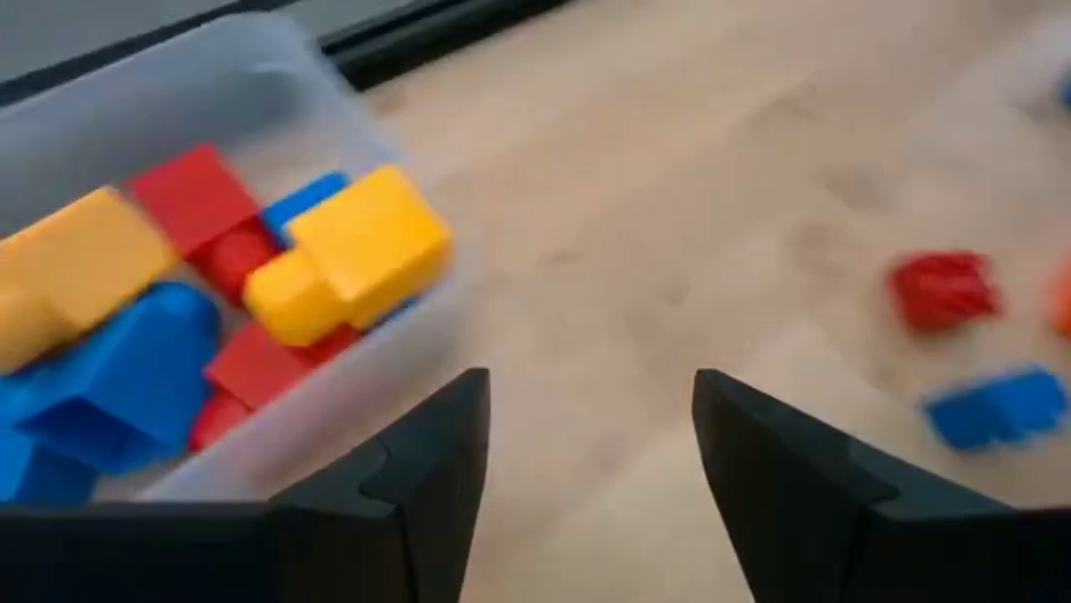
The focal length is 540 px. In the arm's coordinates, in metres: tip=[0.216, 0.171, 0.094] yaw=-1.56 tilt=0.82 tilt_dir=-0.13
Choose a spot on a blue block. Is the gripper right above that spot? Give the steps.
Blue block: pixel (109, 407)
Spot straight below the gripper: (527, 479)
Gap right in the image ≈ -0.120 m
Gap up in the image ≈ 0.007 m
Image right, in the arm's axes = (cos(yaw), sin(yaw)) = (cos(-1.56), sin(-1.56)) = (0.011, -1.000)
Image up, in the arm's axes = (-sin(yaw), cos(yaw)) = (1.000, 0.011)
Move = gap right * image right + gap up * image up = -0.120 * (0.011, -1.000) + 0.007 * (1.000, 0.011) = (0.006, 0.120) m
New position = tip + move = (0.216, 0.171) + (0.006, 0.120) = (0.222, 0.291) m
Distance to move = sqrt(0.006^2 + 0.120^2) = 0.120 m
Lined up (within 0.02 m)? 0.120 >= 0.02, so no
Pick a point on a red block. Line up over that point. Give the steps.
Red block: pixel (946, 295)
Spot straight below the gripper: (527, 479)
Gap right in the image ≈ 0.177 m
Gap up in the image ≈ 0.075 m
Image right, in the arm's axes = (cos(yaw), sin(yaw)) = (cos(-1.56), sin(-1.56)) = (0.011, -1.000)
Image up, in the arm's axes = (-sin(yaw), cos(yaw)) = (1.000, 0.011)
Move = gap right * image right + gap up * image up = 0.177 * (0.011, -1.000) + 0.075 * (1.000, 0.011) = (0.077, -0.176) m
New position = tip + move = (0.216, 0.171) + (0.077, -0.176) = (0.293, -0.005) m
Distance to move = sqrt(0.077^2 + (-0.176)^2) = 0.192 m
Already lined up (within 0.02 m)? 0.192 >= 0.02, so no
